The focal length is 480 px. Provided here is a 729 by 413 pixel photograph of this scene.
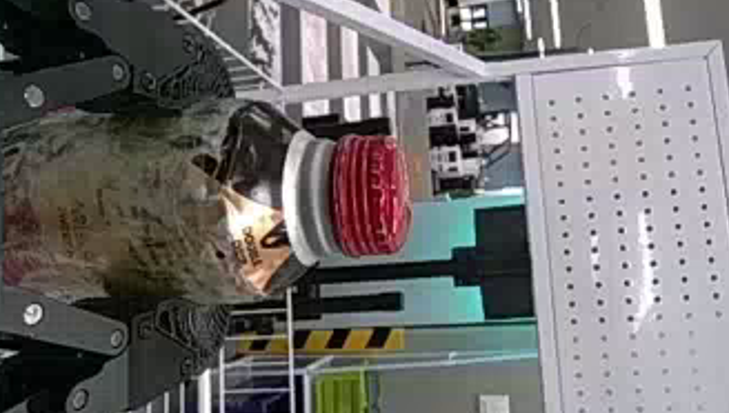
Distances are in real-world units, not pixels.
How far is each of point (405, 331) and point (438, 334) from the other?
14.7 centimetres

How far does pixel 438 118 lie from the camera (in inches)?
349.59

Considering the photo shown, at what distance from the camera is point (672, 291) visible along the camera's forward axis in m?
0.408

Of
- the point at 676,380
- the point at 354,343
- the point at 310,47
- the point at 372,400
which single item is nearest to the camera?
the point at 676,380

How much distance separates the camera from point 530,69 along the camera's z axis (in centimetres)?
45.8

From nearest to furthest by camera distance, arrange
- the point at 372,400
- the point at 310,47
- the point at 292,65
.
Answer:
the point at 372,400 < the point at 292,65 < the point at 310,47

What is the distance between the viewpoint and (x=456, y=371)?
199.3 centimetres

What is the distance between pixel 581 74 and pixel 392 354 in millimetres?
1816

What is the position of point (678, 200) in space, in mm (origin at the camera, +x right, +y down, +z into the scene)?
(287, -5, 414)

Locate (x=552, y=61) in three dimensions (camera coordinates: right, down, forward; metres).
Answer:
(0.183, -0.142, 0.453)

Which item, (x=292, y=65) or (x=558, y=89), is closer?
(x=558, y=89)

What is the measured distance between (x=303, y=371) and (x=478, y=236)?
2.817 ft

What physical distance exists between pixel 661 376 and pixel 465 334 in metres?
1.699

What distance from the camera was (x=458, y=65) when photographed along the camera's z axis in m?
0.438

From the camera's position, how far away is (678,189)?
0.415 m

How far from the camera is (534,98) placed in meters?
0.455

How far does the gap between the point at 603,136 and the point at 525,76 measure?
9.4 cm

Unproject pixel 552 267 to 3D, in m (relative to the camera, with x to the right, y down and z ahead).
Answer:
(0.175, 0.057, 0.434)

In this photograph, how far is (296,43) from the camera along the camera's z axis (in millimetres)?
3345

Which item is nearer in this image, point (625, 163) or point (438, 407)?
point (625, 163)

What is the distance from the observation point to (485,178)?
831.7 centimetres

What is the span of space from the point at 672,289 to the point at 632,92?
18.7 centimetres
